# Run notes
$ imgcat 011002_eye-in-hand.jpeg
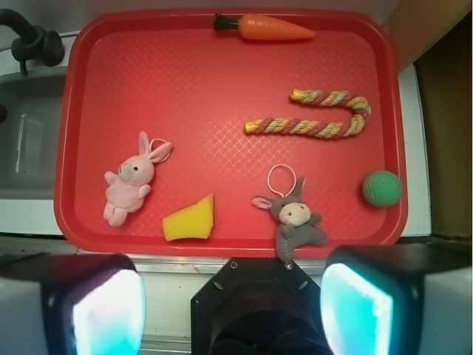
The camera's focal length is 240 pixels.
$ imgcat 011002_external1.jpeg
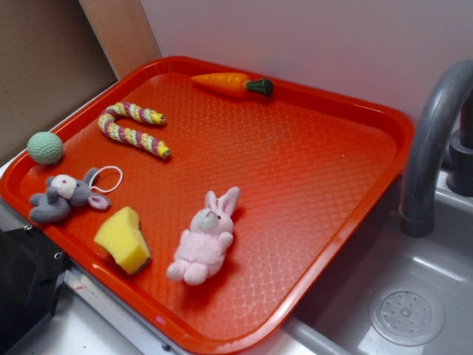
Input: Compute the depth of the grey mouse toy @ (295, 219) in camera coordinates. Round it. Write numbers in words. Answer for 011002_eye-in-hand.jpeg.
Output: twenty-four centimetres
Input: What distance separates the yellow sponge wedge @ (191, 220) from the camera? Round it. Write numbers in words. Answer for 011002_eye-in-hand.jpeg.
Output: twenty-six centimetres
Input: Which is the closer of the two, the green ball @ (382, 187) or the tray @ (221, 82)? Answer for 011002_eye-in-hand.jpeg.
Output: the green ball
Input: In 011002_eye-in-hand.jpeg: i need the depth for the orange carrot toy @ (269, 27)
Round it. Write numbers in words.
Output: twenty-nine centimetres
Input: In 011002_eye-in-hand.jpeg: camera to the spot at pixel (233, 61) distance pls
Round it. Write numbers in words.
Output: thirty centimetres
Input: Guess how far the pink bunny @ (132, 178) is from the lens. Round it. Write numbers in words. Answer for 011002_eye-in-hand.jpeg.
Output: twenty-six centimetres
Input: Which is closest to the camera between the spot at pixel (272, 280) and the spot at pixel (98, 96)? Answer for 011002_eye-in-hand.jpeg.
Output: the spot at pixel (272, 280)
